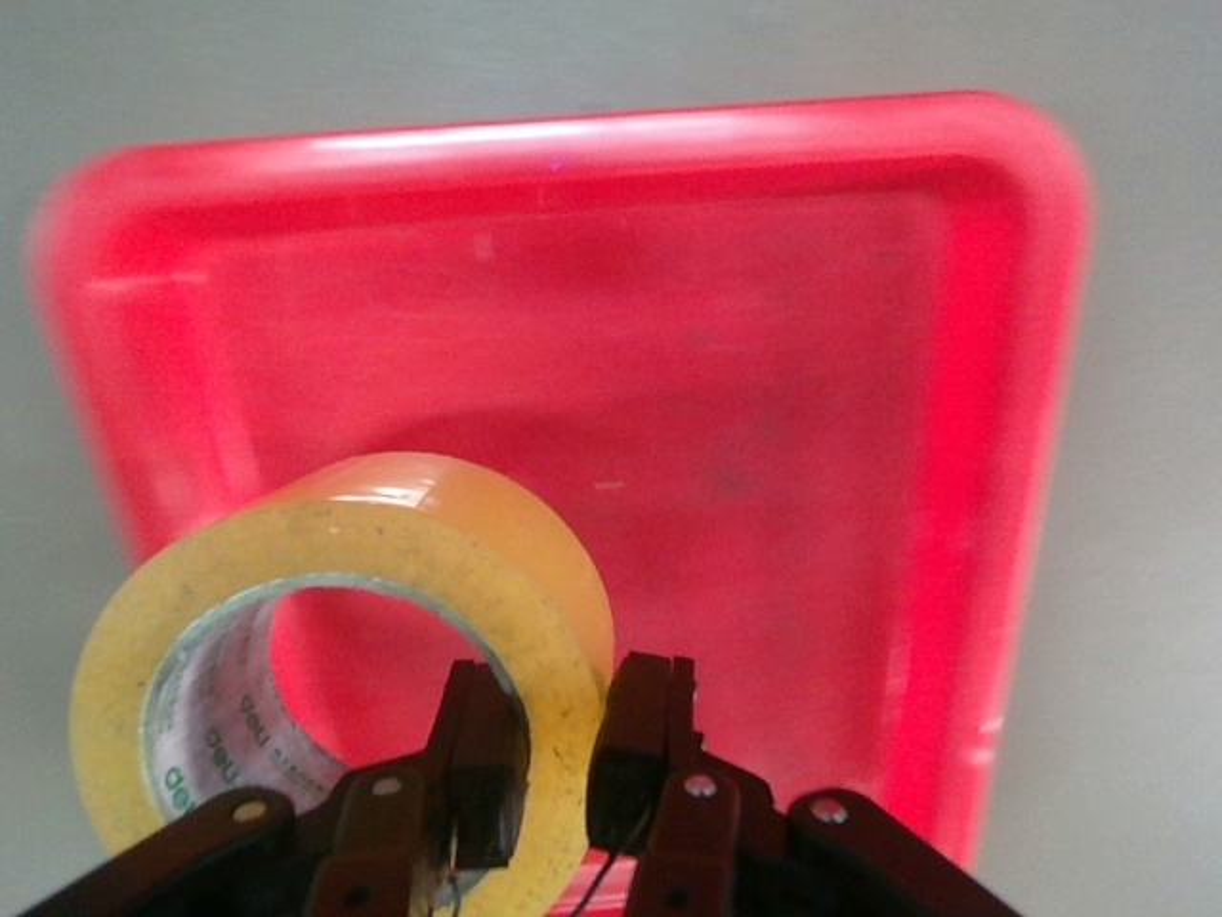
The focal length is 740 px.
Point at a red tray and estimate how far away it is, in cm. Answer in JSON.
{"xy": [757, 335], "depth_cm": 22.4}
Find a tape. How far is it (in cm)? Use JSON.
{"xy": [180, 721], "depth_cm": 14.5}
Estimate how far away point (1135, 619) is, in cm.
27.4
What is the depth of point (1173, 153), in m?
0.210
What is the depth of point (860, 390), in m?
0.232
